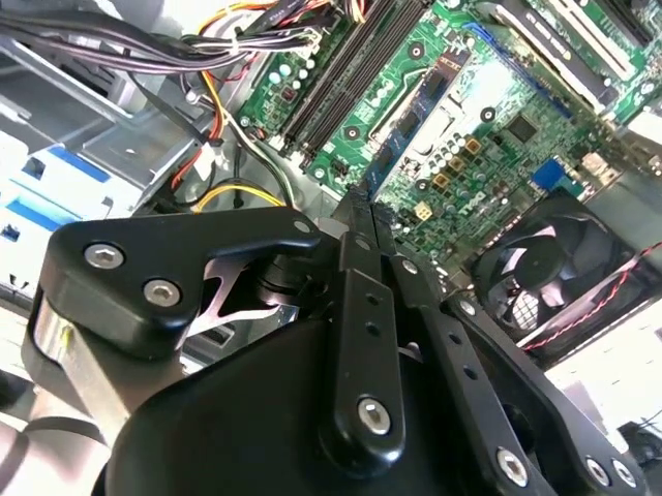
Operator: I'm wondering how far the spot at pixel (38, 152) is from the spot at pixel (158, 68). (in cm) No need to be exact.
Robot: Best guess: 9 cm.
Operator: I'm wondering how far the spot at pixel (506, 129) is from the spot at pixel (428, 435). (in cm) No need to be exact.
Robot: Best guess: 30 cm.
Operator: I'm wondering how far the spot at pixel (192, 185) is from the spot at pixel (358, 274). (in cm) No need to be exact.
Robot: Best guess: 30 cm.
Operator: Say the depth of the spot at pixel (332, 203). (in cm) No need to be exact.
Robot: 36 cm from the camera.
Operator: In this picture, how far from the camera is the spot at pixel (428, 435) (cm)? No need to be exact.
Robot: It's 7 cm away.
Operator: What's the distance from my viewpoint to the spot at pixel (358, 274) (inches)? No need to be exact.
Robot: That's 4 in.
